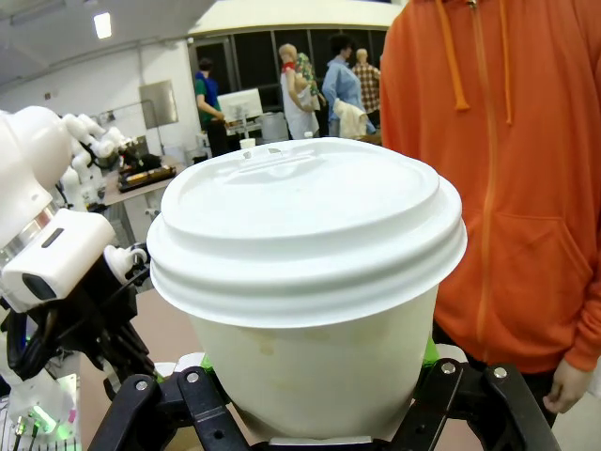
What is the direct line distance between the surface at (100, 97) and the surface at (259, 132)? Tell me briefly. Straight line: 2.98 m.
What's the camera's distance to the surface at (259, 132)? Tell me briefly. Somewhere near 5.32 m.
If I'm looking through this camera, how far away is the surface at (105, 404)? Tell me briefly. Roughly 0.53 m from the viewpoint.
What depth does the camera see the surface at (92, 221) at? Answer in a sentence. That's 0.20 m.
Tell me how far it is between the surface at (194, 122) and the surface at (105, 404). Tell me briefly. Best guess: 6.15 m.
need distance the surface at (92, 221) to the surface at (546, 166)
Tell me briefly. Roughly 0.42 m in a straight line.
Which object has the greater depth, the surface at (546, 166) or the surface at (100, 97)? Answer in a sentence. The surface at (100, 97) is the more distant one.
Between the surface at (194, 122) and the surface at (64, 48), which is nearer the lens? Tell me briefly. The surface at (64, 48), I think.
